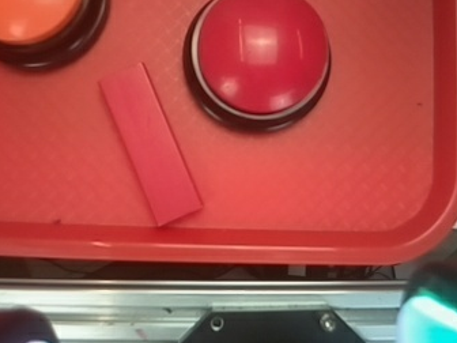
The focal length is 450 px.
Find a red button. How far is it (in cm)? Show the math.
Location: (259, 45)
Edges: (191, 51), (328, 51)
Size in pixels = 328 - 191 = 137 px
Physical size ≈ 7.5 cm
Distance = focal length × physical size / size in pixels = 450 × 7.5 / 137 = 24.6 cm
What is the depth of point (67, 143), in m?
0.264
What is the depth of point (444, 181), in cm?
27.0
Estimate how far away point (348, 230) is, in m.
0.270
